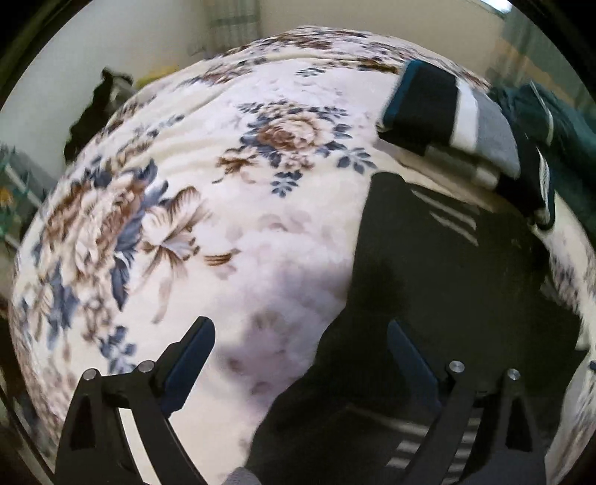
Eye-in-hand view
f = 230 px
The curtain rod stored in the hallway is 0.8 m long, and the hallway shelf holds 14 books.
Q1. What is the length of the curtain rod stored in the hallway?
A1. 0.8 m

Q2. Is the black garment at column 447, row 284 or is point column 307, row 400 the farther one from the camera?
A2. the black garment at column 447, row 284

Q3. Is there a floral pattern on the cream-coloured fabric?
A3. Yes, the cream-coloured fabric has a floral pattern.

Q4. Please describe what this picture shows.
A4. The picture shows a dark garment and a folded striped fabric item lying on a cream floral cover, with two black gripper parts in the foreground.

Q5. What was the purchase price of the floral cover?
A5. The photo cannot tell.

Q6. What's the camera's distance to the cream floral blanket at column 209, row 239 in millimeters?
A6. 208 millimetres

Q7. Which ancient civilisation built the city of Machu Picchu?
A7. The Inca civilisation.

